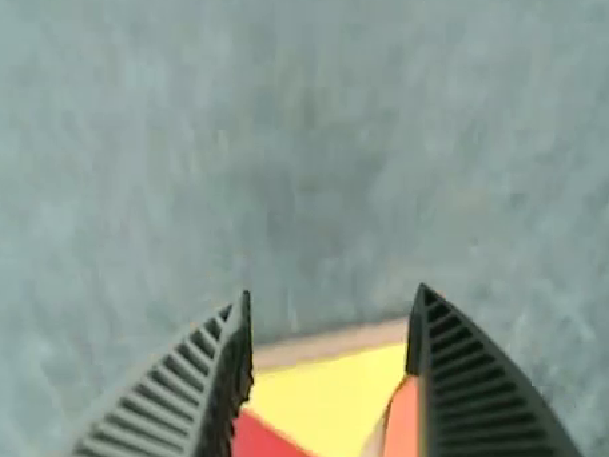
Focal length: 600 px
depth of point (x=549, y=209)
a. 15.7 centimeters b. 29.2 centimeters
b
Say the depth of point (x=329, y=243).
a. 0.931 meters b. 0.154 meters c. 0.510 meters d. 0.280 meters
d
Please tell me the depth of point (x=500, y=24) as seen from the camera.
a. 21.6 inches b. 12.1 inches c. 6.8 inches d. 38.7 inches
b
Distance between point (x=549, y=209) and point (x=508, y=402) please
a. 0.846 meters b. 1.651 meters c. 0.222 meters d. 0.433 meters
c
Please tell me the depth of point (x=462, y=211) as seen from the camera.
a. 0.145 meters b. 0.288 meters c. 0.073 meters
b
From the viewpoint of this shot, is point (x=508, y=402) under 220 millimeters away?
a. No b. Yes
b
